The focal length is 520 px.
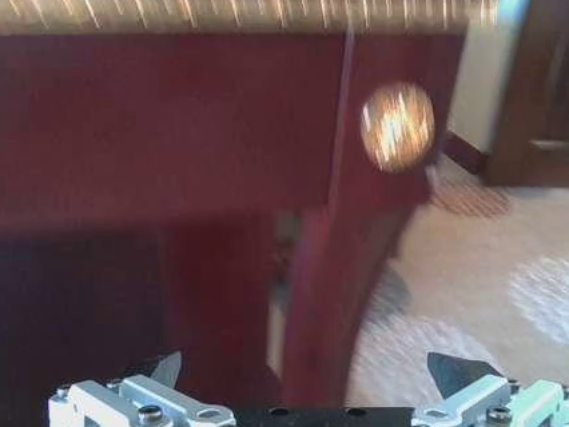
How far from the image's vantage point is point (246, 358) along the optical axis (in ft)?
3.02

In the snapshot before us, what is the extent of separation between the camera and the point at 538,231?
1609 mm

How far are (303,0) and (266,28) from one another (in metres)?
0.02

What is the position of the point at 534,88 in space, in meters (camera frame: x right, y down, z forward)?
(0.827, -0.412, 1.746)

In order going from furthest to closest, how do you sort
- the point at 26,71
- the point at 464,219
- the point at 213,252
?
the point at 464,219 > the point at 213,252 > the point at 26,71

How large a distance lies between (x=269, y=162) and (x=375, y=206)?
0.255ft

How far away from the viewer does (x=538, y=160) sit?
1.86 m

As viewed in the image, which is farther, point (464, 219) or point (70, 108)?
point (464, 219)

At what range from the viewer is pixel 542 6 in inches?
64.17

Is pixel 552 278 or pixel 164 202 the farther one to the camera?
pixel 552 278

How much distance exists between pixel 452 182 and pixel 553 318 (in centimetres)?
74.3

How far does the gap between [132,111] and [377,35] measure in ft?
0.42

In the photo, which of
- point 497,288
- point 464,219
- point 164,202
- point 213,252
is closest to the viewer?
point 164,202

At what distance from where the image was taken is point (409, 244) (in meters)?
1.49

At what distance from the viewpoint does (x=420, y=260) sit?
143.0 cm

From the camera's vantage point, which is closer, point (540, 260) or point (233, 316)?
point (233, 316)

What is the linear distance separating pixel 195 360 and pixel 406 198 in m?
0.66

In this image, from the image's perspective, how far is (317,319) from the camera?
428 millimetres

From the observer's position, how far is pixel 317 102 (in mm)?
279

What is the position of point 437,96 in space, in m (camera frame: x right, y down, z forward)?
(0.087, -0.067, 0.302)

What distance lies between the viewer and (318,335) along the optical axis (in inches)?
17.33

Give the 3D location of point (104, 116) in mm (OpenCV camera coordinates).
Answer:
(-86, -46, 252)

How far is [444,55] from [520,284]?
1.22 meters
